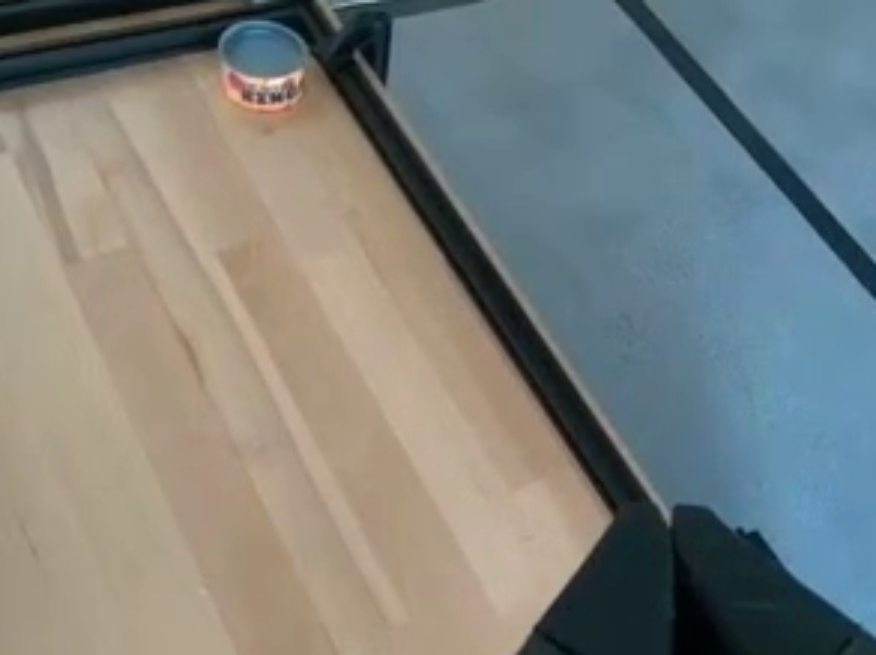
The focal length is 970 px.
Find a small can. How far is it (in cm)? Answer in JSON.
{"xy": [264, 70], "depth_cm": 72.5}
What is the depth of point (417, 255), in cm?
70.3
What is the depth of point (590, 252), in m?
1.895
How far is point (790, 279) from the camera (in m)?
1.988
